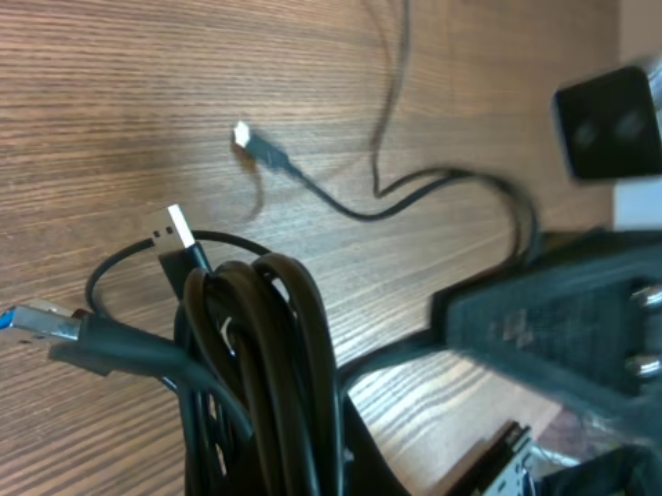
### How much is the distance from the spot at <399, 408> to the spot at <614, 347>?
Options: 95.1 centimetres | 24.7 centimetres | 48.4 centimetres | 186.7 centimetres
24.7 centimetres

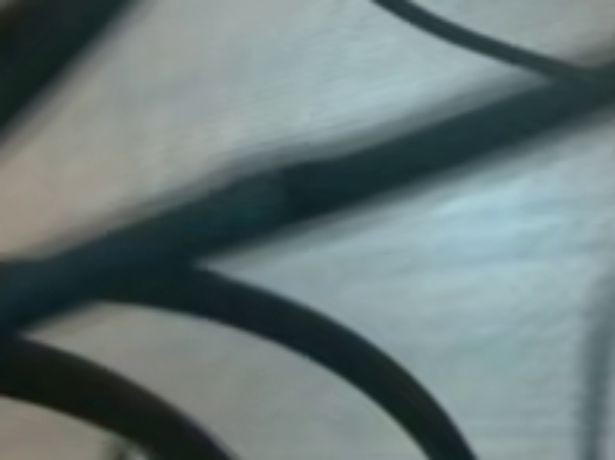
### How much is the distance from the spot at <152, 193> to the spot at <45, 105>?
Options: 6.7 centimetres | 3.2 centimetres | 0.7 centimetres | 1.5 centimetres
6.7 centimetres

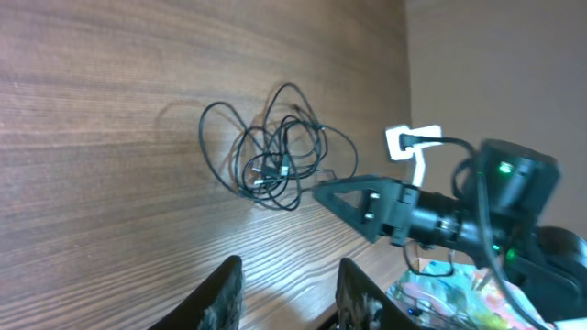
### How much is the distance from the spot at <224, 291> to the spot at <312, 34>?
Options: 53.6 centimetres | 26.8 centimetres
53.6 centimetres

